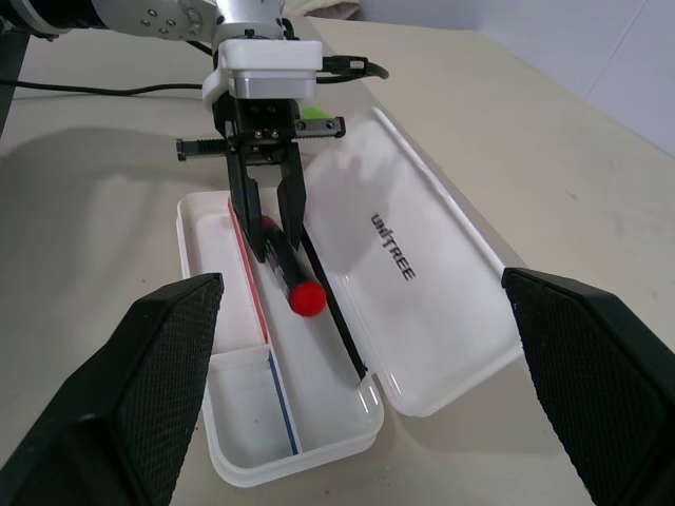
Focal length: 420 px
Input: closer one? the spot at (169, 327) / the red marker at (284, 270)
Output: The spot at (169, 327).
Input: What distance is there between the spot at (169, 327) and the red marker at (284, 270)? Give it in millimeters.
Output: 159 millimeters.
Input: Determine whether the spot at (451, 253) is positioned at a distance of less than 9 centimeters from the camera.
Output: Nope.
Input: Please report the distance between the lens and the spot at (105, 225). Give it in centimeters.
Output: 28 centimeters.
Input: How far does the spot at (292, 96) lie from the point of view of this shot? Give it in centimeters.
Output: 20 centimeters.
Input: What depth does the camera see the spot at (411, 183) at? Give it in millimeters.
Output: 235 millimeters.
